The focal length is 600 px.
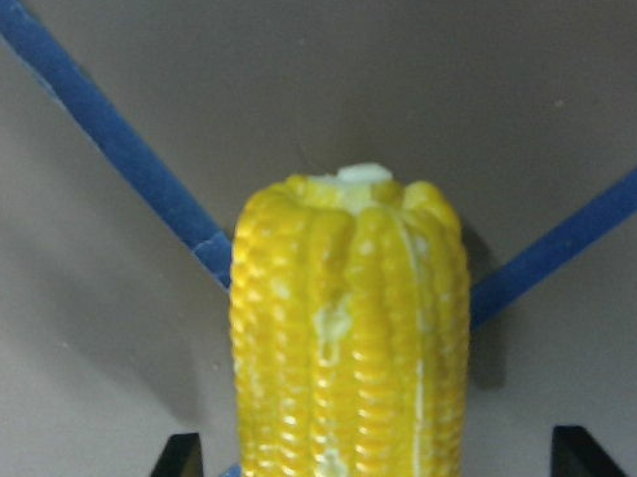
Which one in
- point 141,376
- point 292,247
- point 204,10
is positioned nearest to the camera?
point 292,247

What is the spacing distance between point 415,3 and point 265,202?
0.202 feet

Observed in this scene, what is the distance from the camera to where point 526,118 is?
5.83 inches

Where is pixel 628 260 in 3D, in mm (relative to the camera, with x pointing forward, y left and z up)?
(157, -82, -6)

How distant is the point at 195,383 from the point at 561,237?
0.346 ft

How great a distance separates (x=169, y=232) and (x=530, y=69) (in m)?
0.099

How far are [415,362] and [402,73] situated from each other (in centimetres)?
7.1

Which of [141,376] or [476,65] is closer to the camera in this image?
[476,65]

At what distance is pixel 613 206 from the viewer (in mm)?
154

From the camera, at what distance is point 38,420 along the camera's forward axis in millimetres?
168

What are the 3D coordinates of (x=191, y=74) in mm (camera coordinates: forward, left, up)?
(145, 31, 40)

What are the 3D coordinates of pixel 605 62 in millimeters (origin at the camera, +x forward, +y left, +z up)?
(145, -70, 43)

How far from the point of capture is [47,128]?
0.486 ft

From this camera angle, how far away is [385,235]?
112 millimetres

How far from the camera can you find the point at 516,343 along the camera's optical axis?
0.536 feet

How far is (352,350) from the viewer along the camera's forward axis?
0.112m

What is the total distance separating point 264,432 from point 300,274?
0.118 feet

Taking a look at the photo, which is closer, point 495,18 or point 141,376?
point 495,18

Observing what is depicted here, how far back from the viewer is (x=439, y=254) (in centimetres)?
11.5

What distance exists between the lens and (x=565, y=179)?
0.152m

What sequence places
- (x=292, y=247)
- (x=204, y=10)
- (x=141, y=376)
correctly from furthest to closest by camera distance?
(x=141, y=376) → (x=204, y=10) → (x=292, y=247)

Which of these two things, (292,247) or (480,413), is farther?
(480,413)

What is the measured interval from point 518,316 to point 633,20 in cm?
7.9
